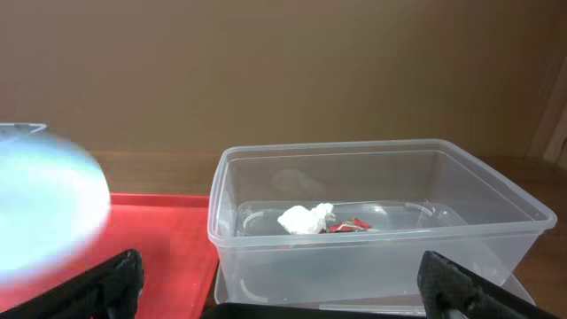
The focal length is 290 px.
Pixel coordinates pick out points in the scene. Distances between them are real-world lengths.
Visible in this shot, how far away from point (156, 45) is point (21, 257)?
42.9 cm

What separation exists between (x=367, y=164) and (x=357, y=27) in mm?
267

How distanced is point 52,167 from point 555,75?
80.2 centimetres

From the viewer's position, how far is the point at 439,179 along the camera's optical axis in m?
0.410

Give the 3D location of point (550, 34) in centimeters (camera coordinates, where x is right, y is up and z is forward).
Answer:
(47.3, 21.8, 50.1)

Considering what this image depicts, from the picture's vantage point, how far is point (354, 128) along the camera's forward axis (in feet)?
1.949

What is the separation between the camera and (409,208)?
0.424 m

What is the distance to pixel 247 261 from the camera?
0.246m

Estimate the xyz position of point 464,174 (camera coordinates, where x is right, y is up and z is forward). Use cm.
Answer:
(23.5, -2.0, 36.5)

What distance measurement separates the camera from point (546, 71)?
52.7 centimetres

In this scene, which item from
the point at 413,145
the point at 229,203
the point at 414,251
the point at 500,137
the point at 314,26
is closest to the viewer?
the point at 414,251

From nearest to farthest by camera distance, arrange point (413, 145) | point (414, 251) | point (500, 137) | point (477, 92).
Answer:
1. point (414, 251)
2. point (413, 145)
3. point (477, 92)
4. point (500, 137)

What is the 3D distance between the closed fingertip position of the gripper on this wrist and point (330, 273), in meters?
0.187

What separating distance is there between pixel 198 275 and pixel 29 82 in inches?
22.86

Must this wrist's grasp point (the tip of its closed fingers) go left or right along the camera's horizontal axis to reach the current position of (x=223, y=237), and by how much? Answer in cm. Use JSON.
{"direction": "left", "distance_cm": 4.6}

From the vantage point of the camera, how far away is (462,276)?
0.242ft

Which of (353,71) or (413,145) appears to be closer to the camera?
(413,145)

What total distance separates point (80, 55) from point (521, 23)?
2.677ft

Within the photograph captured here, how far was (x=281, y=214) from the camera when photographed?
1.354 feet

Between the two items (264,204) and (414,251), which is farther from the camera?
(264,204)

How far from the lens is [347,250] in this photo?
0.244 m

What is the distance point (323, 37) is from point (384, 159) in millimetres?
262

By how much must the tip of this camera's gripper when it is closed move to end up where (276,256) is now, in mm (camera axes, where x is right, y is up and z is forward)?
(-3, -48, 148)

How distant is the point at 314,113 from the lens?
1.920 feet

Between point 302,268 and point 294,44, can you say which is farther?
point 294,44

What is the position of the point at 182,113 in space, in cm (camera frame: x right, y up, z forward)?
(-20.7, 9.3, 60.0)

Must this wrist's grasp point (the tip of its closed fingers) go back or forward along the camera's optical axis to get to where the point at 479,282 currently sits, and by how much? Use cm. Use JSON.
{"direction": "back", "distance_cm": 2.5}
